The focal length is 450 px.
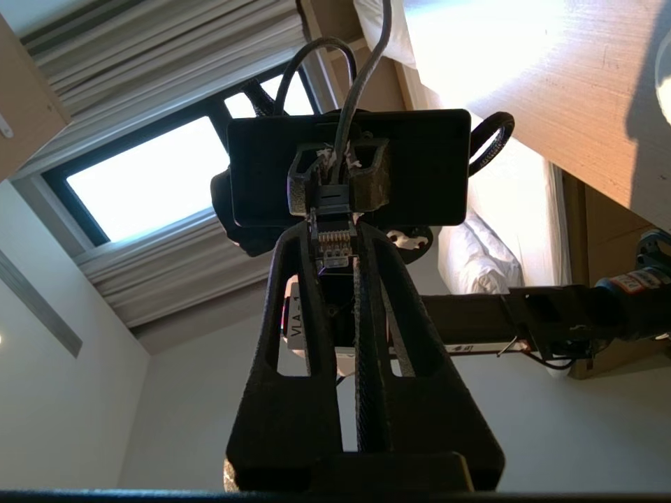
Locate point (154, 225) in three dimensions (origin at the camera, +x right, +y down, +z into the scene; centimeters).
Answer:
(-126.7, -18.4, 304.9)

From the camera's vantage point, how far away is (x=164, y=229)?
116.34 inches

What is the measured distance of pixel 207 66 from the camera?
253.9 centimetres

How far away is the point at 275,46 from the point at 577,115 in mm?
2336

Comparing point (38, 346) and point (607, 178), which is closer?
point (607, 178)

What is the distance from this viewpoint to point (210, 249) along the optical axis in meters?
3.079

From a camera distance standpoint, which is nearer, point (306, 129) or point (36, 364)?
point (306, 129)

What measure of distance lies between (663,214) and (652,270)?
0.377 feet

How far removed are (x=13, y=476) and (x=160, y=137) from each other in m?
1.987

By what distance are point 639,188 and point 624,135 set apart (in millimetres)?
60

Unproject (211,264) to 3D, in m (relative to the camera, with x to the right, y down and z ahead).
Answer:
(-0.883, 0.091, 3.123)

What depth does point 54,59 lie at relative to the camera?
7.700ft

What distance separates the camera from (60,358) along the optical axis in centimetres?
234.4

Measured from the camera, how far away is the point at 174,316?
128.60 inches

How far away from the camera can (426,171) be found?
22.2cm

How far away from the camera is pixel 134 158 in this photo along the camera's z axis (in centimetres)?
281.9

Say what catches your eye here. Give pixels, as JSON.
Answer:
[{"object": "cable", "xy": [352, 76]}]

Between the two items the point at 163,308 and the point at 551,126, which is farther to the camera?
the point at 163,308
